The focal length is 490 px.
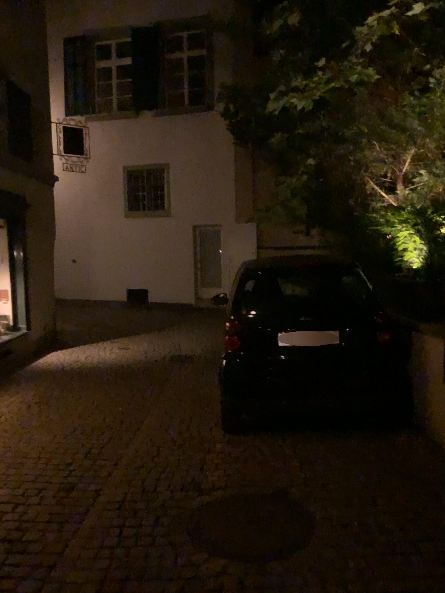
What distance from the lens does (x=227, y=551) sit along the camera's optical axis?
103 inches

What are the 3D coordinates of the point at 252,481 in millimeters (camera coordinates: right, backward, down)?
(214, -3387, 1318)

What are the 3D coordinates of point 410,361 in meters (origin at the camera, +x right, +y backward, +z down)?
(1.71, -4.48, 0.65)

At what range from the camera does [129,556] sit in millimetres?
2611

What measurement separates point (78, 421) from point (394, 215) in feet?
11.6

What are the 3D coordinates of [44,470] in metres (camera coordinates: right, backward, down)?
(-1.32, -3.67, 1.34)

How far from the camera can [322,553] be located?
8.36 feet

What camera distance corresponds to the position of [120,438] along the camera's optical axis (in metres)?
4.30

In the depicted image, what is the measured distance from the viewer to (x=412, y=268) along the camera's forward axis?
4570mm

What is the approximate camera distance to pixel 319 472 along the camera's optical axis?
345 centimetres

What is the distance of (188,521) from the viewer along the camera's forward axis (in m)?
2.92

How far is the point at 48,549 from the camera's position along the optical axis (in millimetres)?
2695

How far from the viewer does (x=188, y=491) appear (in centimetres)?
330

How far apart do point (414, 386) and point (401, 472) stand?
114cm

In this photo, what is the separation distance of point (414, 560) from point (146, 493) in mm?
1683
